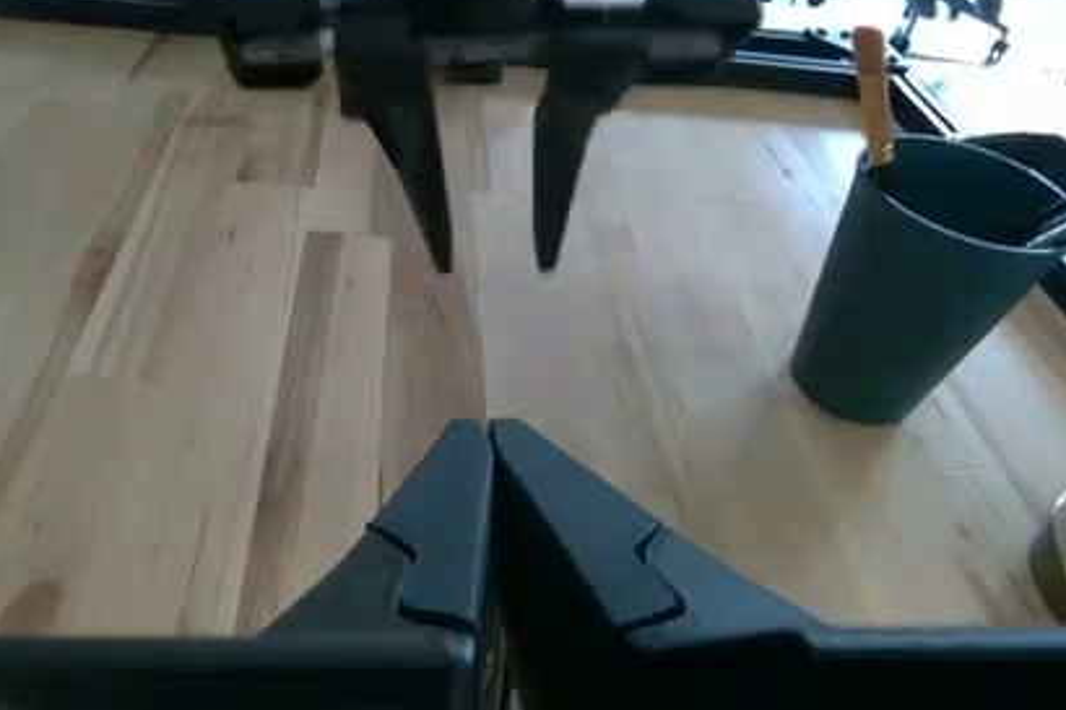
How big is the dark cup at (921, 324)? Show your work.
Physical size ≈ 12.0 cm
Endpoints: (888, 422), (982, 149)
Size in the image = √((982 - 888)² + (422 - 149)²) = 289 px
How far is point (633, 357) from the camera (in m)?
0.391
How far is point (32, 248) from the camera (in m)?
0.404
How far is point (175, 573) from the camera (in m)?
0.284
